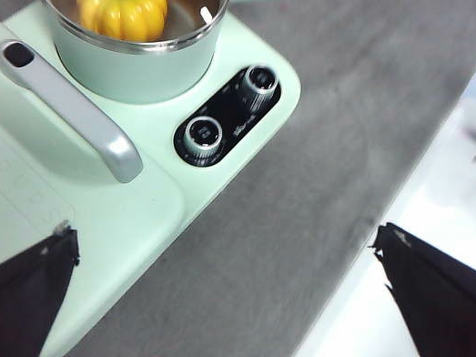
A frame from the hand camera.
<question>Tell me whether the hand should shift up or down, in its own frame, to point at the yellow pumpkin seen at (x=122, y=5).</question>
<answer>It's up in the gripper's frame.</answer>
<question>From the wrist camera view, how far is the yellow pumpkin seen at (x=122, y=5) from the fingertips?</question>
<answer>It's 29.3 centimeters.</answer>
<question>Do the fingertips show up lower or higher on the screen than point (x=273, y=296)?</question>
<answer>In the photo, the fingertips appear higher than point (x=273, y=296).</answer>
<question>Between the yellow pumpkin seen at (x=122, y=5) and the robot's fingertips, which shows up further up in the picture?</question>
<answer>In the picture, the yellow pumpkin seen at (x=122, y=5) appears further up.</answer>
